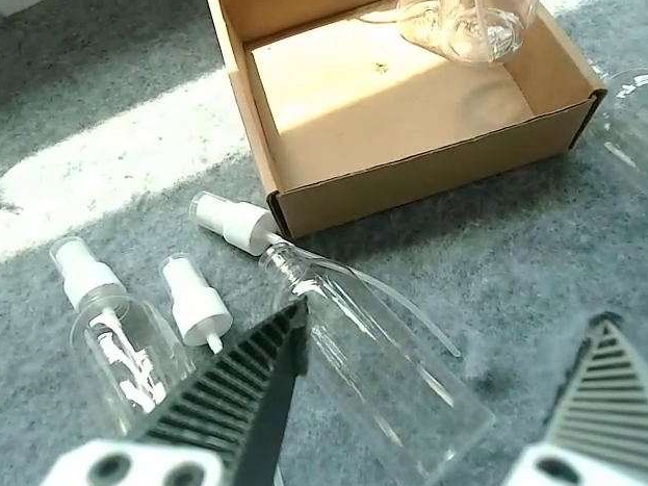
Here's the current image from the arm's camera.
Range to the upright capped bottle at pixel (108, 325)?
8.3 inches

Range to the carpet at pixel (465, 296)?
8.4 inches

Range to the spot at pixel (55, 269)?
9.7 inches

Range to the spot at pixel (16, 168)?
11.2 inches

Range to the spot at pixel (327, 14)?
11.8 inches

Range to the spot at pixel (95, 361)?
8.7 inches

